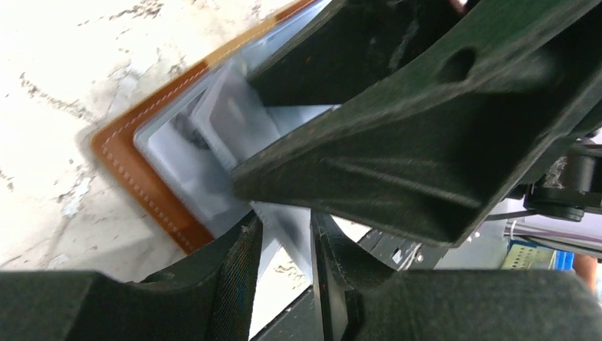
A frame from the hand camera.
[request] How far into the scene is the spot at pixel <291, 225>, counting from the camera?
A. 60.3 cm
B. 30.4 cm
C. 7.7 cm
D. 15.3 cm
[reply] D.
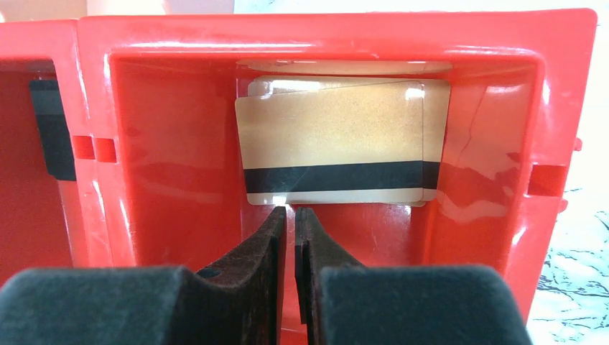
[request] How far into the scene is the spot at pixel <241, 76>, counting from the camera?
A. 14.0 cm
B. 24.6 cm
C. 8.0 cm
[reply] A.
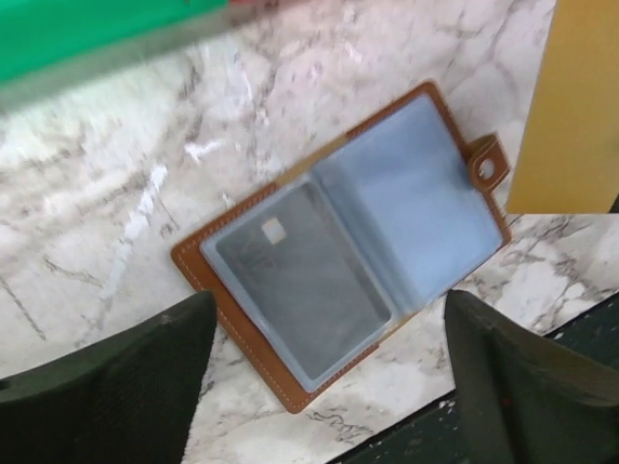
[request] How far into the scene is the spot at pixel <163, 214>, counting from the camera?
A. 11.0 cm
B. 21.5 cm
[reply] B.
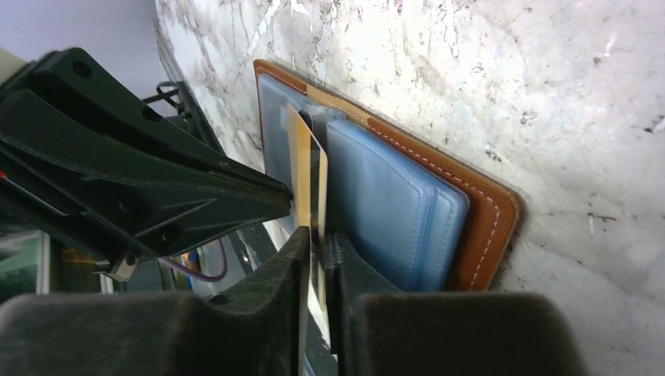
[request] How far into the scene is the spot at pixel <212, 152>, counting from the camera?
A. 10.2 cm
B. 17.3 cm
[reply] B.
